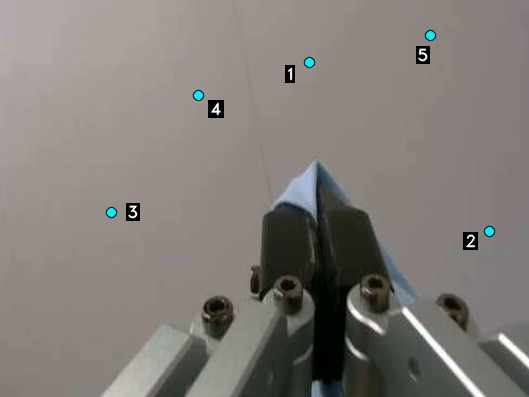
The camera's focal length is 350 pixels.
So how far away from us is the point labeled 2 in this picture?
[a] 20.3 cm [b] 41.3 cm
[b] 41.3 cm
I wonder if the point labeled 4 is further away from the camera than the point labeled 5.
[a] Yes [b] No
[a] Yes
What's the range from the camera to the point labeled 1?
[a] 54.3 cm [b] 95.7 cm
[a] 54.3 cm
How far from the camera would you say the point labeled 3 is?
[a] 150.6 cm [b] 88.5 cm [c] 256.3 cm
[b] 88.5 cm
